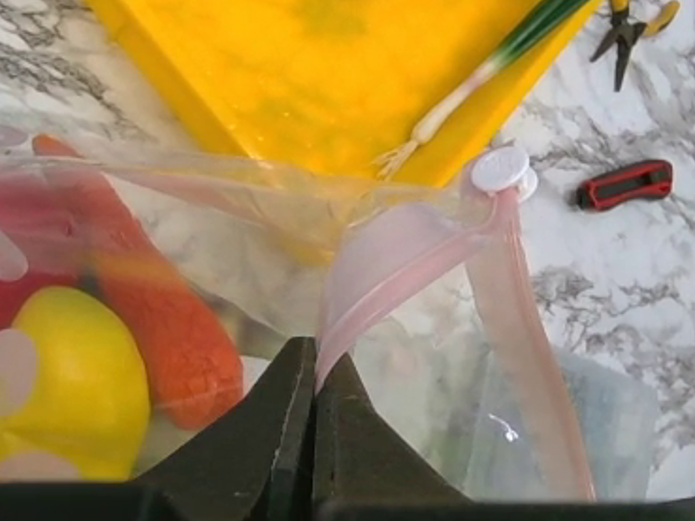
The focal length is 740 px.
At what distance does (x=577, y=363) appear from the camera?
0.640 m

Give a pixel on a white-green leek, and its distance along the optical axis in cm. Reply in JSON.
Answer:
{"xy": [539, 10], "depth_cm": 57.0}

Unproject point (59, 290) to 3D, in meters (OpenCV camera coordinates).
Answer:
(-0.101, 0.011, 0.258)

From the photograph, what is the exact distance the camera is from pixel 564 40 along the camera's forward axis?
573 millimetres

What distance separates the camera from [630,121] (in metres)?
0.725

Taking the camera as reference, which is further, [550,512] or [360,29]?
[360,29]

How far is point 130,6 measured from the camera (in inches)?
14.54

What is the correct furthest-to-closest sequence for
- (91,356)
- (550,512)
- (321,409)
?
(91,356)
(321,409)
(550,512)

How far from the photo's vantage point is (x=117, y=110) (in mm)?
423

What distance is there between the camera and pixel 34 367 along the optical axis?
9.53 inches

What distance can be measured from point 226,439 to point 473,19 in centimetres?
56.3

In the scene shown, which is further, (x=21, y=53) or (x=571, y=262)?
(x=571, y=262)

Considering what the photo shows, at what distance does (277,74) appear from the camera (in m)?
0.486

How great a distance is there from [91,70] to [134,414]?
0.778 ft

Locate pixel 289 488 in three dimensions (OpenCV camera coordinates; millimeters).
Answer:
(-7, 26, 82)

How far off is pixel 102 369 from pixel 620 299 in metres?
0.559

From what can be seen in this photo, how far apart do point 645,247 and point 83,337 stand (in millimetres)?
609

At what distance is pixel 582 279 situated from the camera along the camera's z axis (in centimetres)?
66.3
